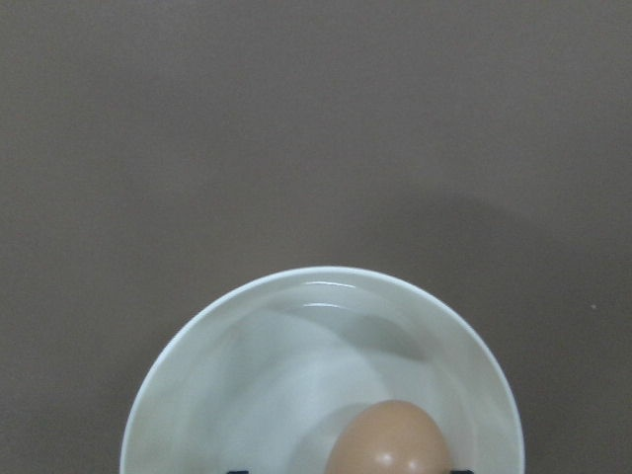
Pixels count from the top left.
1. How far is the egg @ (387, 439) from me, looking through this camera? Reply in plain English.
Roughly 0.146 m.
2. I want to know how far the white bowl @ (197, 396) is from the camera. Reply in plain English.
I'd estimate 0.173 m.
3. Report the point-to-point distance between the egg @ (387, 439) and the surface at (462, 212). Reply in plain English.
Estimated: 0.095 m.
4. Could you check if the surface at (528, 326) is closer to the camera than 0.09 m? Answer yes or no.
no
